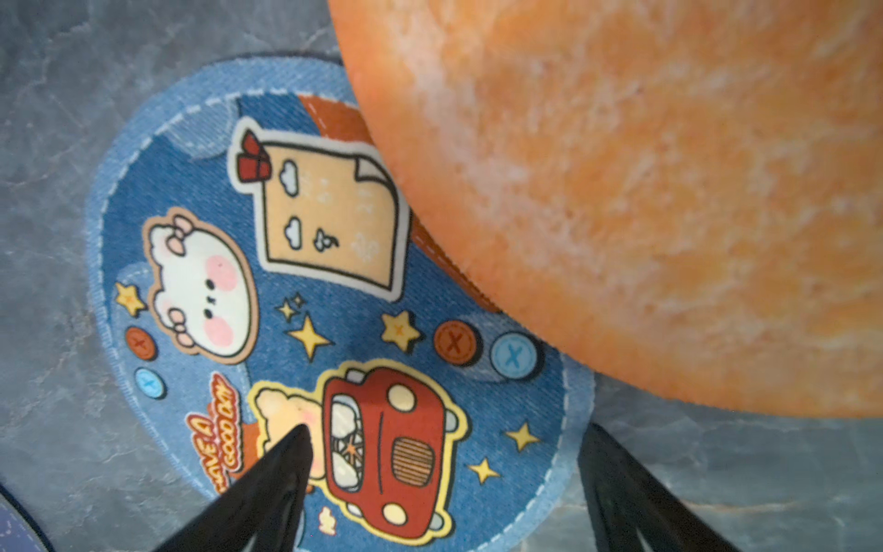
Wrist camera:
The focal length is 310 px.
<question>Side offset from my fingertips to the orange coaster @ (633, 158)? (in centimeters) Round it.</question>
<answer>I'd say 4 cm to the right.</answer>
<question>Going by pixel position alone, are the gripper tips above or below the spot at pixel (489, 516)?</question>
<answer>In the picture, the gripper tips are above the spot at pixel (489, 516).</answer>
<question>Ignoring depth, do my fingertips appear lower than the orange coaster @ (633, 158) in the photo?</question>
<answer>Yes.</answer>
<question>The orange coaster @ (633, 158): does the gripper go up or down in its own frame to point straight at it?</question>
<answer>Go up.</answer>
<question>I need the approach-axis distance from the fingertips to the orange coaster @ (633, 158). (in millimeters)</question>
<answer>6 mm more.</answer>
